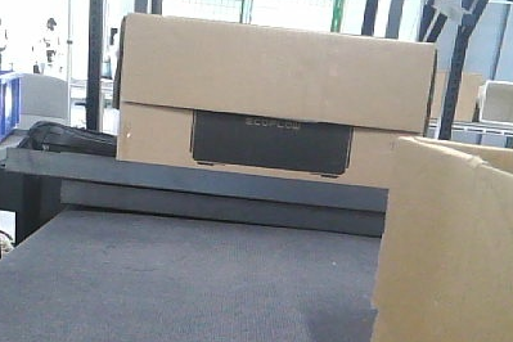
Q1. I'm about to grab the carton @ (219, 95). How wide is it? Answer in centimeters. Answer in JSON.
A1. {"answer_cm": 23}

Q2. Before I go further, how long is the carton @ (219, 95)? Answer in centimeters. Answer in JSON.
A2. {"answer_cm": 50}

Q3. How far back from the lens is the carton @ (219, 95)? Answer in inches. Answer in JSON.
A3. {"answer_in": 40}

